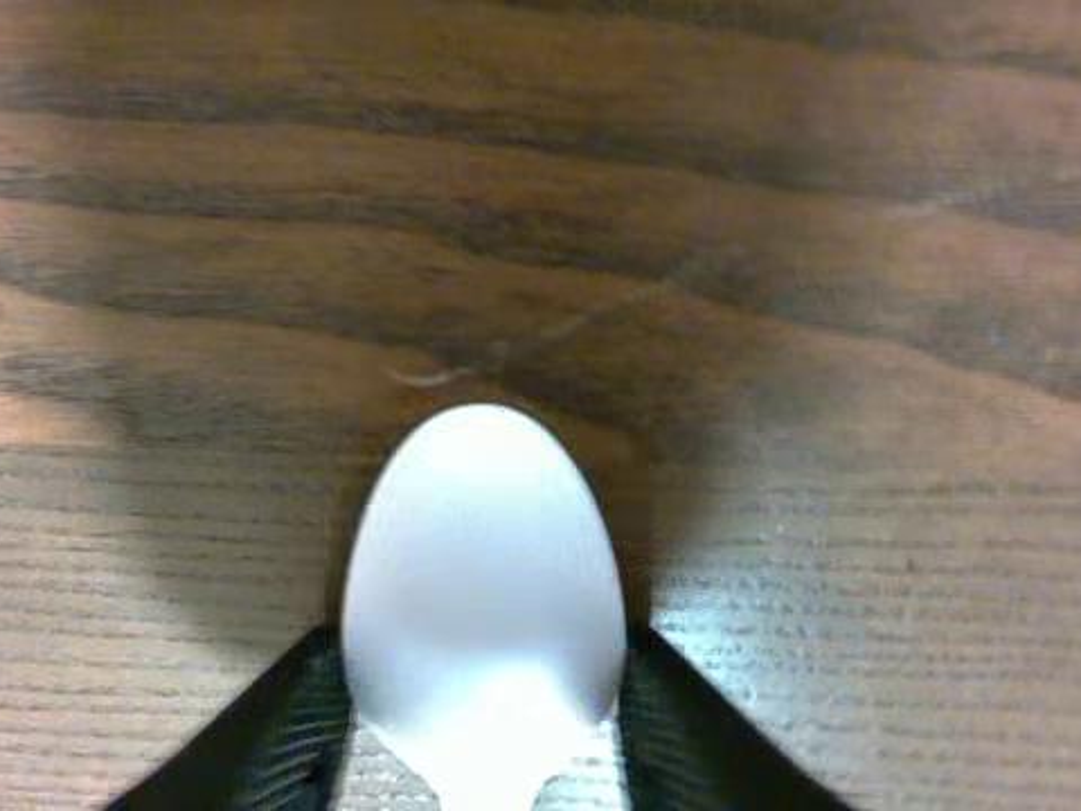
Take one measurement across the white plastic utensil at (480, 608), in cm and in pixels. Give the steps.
Physical size ≈ 3.3 cm
Endpoints: (345, 608), (622, 608)
Apparent size = 622 - 345 = 277 px
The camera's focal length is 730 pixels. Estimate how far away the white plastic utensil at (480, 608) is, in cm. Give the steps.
Depth = focal length · physical size / apparent size = 730 · 3.3 / 277 = 8.7 cm
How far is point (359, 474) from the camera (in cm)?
8.9
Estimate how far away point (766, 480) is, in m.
0.088
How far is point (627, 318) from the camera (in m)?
0.081
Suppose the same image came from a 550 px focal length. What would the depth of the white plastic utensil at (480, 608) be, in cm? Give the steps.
Depth = focal length · physical size / apparent size = 550 · 3.3 / 277 = 6.6 cm
